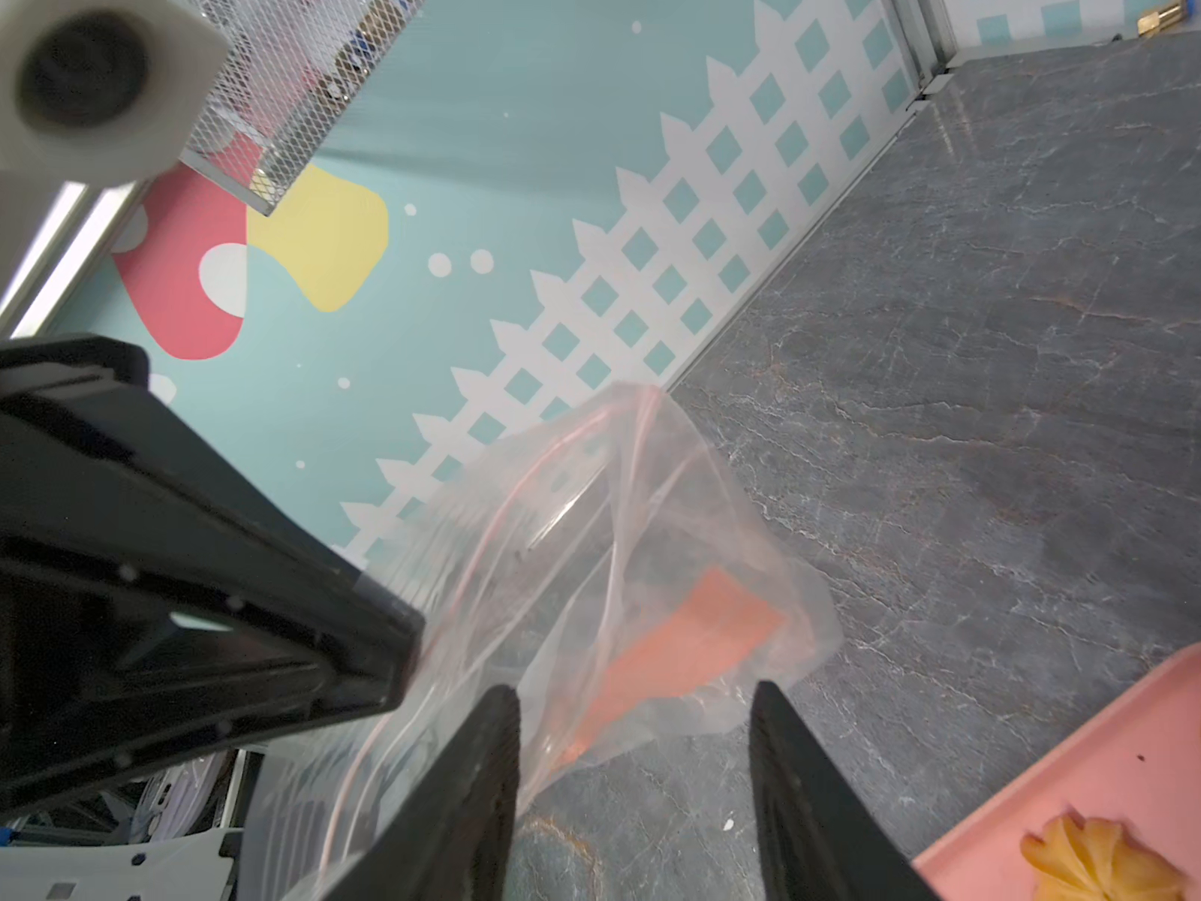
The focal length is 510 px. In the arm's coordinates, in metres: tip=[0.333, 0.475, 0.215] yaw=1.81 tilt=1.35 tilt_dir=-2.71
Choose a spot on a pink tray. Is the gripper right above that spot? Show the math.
Pink tray: pixel (1165, 724)
Spot straight below the gripper: (957, 873)
Gap right in the picture ~ 0.085 m
Gap up in the picture ~ 0.033 m
Picture right, in the arm's axes = (cos(yaw), sin(yaw)) = (cos(1.81), sin(1.81)) = (-0.237, 0.972)
Picture up, in the arm's axes = (-sin(yaw), cos(yaw)) = (-0.972, -0.237)
Move = gap right * picture right + gap up * picture up = 0.085 * (-0.237, 0.972) + 0.033 * (-0.972, -0.237) = (-0.052, 0.075) m
New position = tip + move = (0.333, 0.475) + (-0.052, 0.075) = (0.281, 0.550) m
Length of the move = sqrt((-0.052)**2 + 0.075**2) = 0.091 m
Lined up (within 0.02 m)? 0.091 >= 0.02, so no
